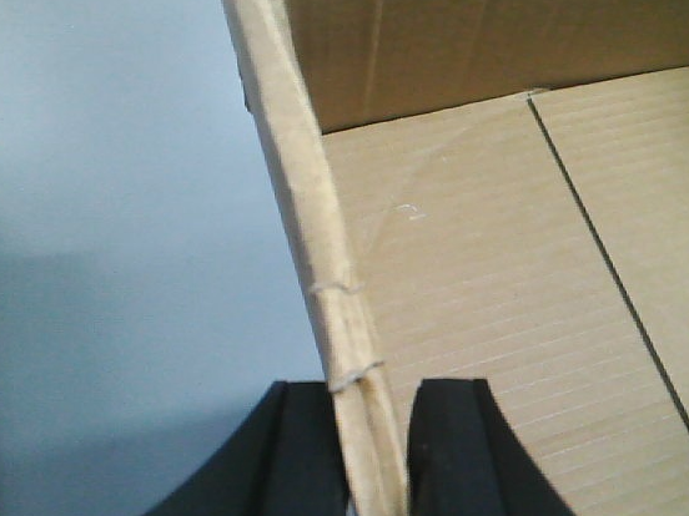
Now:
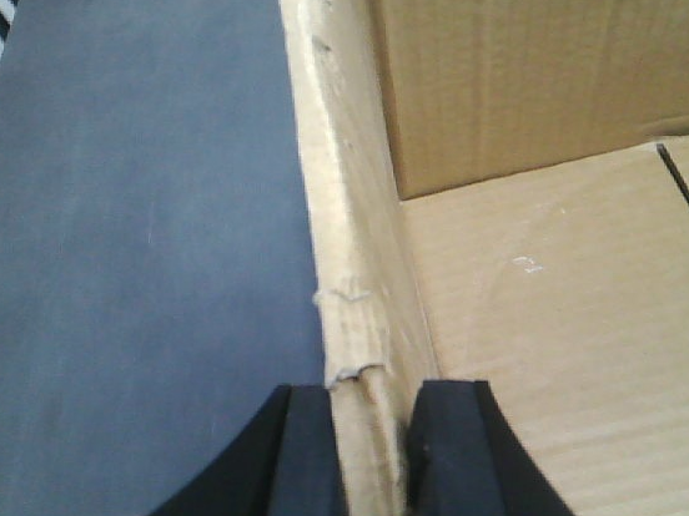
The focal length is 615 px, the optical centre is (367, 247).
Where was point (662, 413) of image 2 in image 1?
[529, 348]
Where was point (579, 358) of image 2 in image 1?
[459, 301]
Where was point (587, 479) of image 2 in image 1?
hidden
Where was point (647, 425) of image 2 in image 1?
[517, 360]
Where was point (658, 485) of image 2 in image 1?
[526, 412]
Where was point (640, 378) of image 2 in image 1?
[511, 317]
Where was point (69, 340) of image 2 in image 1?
out of view
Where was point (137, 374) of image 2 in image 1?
out of view
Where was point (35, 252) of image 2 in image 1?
out of view
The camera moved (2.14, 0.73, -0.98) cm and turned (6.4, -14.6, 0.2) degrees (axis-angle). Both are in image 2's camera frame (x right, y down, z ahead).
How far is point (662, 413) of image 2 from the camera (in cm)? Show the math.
Match in image 1: (529, 348)
Lens distortion: small
Without the rotation = (529, 348) rotated by (-6.4, 14.6, -0.2) degrees = (721, 435)
Disparity in x = 721 − 662 = 59 px
Pixels from centre = 721 − 367 = 354 px
Depth = (focal length × move right − pixels from centre × move ahead) / disparity = (615 × 2.14 − 354 × (-0.98)) / 59 = (1316.1 − (-346.92)) / 59 = 1663.02 / 59 = 28.2 cm
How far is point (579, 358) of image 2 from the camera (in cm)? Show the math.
Match in image 1: (459, 301)
Lens distortion: small
Without the rotation = (459, 301) rotated by (-6.4, 14.6, -0.2) degrees = (633, 378)
Disparity in x = 633 − 579 = 54 px
Pixels from centre = 633 − 367 = 266 px
Depth = (focal length × move right − pixels from centre × move ahead) / disparity = (615 × 2.14 − 266 × (-0.98)) / 54 = (1316.1 − (-260.68)) / 54 = 1576.78 / 54 = 29.2 cm
